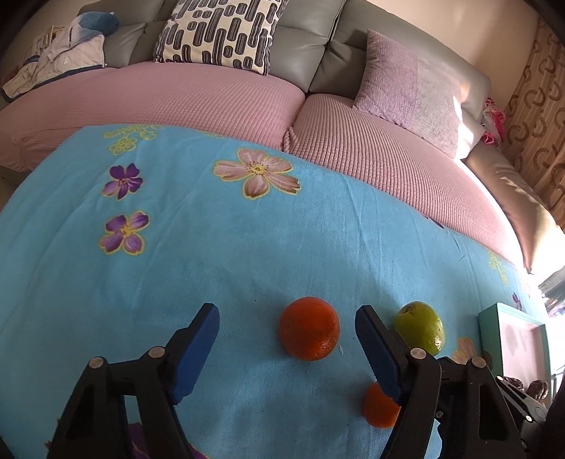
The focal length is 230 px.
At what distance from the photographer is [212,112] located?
12.91 inches

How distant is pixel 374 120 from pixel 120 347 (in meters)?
0.636

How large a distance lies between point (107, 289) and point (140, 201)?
0.082 m

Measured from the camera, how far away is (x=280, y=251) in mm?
176

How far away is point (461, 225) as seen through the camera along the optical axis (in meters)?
0.332

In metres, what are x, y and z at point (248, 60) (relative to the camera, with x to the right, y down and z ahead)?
(-0.100, -0.491, 0.523)

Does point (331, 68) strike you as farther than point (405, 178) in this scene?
Yes

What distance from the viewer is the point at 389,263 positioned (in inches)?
7.91

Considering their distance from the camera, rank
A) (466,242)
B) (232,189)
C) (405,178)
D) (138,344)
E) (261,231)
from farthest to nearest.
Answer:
(405,178)
(466,242)
(232,189)
(261,231)
(138,344)

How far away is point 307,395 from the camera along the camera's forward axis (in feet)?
0.371

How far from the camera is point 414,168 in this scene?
379 mm

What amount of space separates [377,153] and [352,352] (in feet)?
1.134

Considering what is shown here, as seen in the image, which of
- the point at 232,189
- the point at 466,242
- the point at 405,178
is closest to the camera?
the point at 232,189

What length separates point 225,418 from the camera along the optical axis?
92mm

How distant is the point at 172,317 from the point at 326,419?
11.7 centimetres

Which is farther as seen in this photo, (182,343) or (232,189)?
(232,189)

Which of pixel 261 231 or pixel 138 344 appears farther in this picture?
pixel 261 231

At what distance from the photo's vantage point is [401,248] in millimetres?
220

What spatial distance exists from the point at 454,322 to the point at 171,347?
257mm

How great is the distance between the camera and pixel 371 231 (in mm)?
220

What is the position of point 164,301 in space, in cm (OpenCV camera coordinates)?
(-7.5, 4.5, 12.6)

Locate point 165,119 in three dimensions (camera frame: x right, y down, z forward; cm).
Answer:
(-18.4, -17.6, 29.6)

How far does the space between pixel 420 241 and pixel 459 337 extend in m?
0.124
